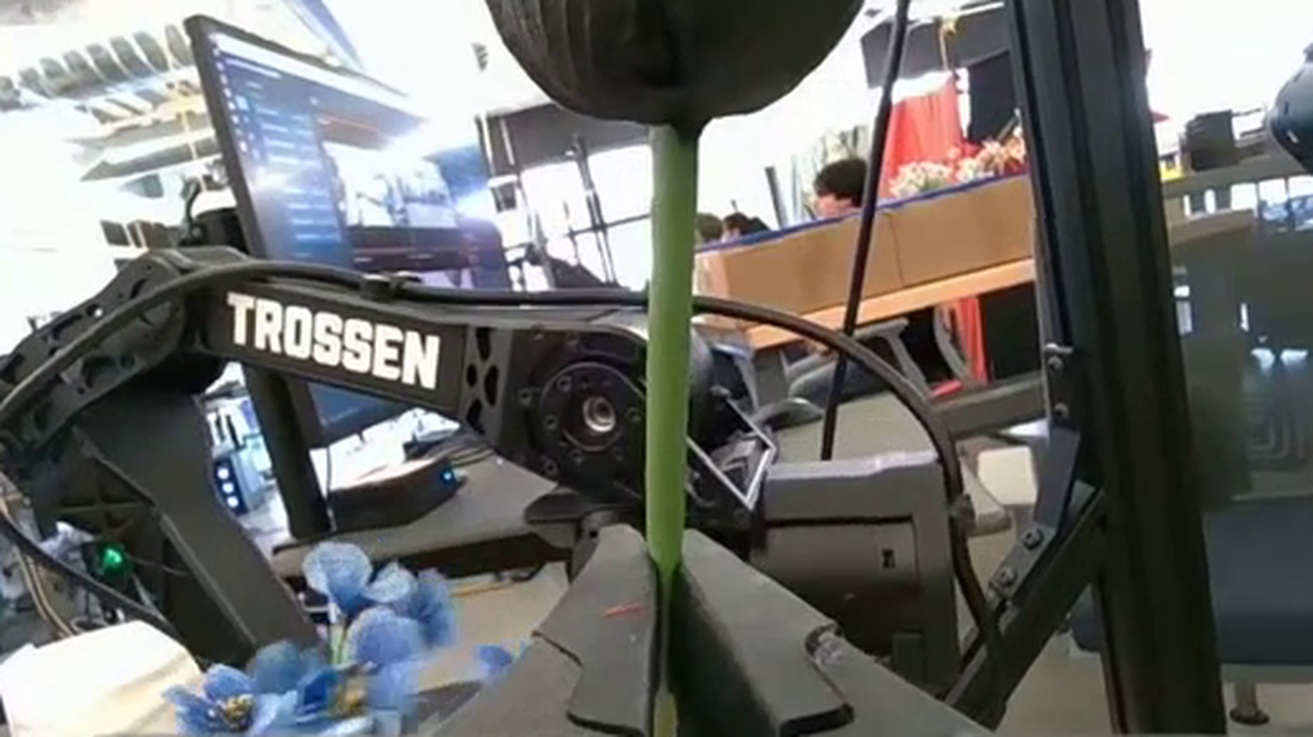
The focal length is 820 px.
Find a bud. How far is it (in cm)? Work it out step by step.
Location: (650, 49)
Edge pixels: (510, 53), (830, 53)
Size in pixels = 830 − 510 = 320 px
Actual size ≈ 3.3 cm
Depth = focal length × actual size / size in pixels = 820 × 3.3 / 320 = 8.5 cm
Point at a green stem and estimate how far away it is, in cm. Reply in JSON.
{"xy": [672, 143], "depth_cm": 8.6}
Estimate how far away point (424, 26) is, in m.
3.76
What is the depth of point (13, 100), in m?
3.77
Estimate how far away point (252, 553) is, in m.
0.37
